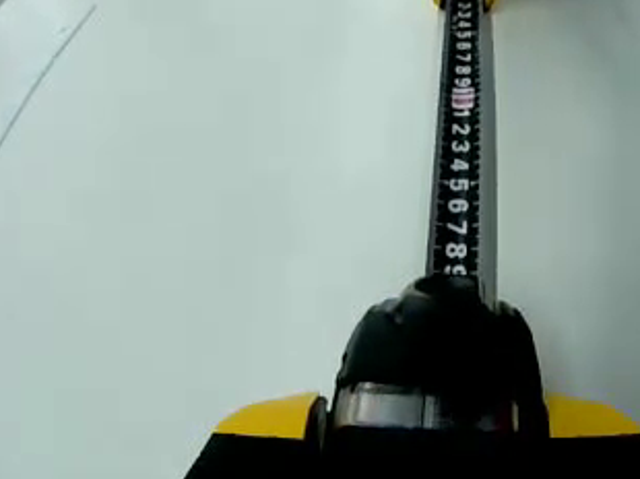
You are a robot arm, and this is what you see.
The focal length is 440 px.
Find the depth of the point at (x=533, y=236). [meters]
~0.174 m
Find the depth of the point at (x=197, y=327). [meters]
~0.199 m
Find the depth of the point at (x=104, y=358). [meters]
~0.206 m
Find the depth of the point at (x=131, y=143). [meters]
~0.275 m
Find the depth of the point at (x=226, y=112). [meters]
~0.260 m
Find the depth of the point at (x=118, y=387). [meters]
~0.197 m
Length of the straight line joining the point at (x=197, y=327) and the point at (x=118, y=387), in meters?
~0.057 m
need distance the point at (x=226, y=112) to the point at (x=131, y=143)
[meters]
~0.075 m
